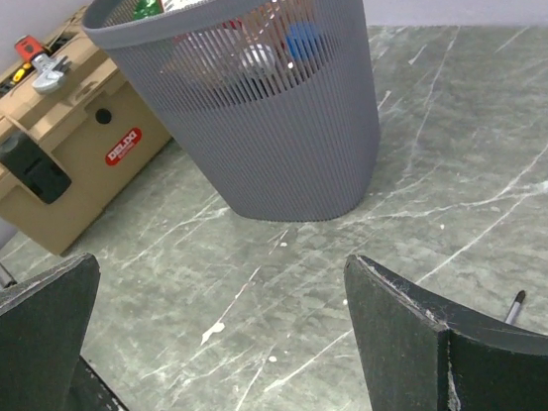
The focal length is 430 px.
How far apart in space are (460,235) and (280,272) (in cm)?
19.5

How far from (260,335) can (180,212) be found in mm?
249

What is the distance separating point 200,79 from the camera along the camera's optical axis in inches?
15.09

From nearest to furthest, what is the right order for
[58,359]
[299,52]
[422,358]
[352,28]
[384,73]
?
[422,358] → [58,359] → [299,52] → [352,28] → [384,73]

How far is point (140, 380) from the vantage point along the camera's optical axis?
0.477m

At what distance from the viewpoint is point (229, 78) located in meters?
0.378

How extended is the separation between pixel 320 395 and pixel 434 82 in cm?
44.9

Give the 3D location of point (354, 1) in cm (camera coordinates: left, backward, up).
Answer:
(-7.3, -40.4, 18.8)

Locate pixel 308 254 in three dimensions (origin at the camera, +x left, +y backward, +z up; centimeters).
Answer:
(-3.9, -50.8, -5.7)

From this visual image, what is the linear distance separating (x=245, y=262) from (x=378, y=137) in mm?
232

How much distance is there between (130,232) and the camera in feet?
2.126

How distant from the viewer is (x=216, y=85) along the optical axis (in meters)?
0.385

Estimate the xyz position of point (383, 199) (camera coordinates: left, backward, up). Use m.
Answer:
(-0.128, -0.522, 0.007)

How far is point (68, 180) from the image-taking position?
0.612m

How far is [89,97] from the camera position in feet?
1.947

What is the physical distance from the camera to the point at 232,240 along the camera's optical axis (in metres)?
0.564

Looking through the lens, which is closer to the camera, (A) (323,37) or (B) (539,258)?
(A) (323,37)

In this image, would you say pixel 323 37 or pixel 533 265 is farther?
pixel 533 265

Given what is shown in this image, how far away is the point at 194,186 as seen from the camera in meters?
0.663

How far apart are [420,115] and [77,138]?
0.485 meters

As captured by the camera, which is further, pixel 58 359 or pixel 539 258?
pixel 539 258

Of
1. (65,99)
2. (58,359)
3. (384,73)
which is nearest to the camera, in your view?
(58,359)
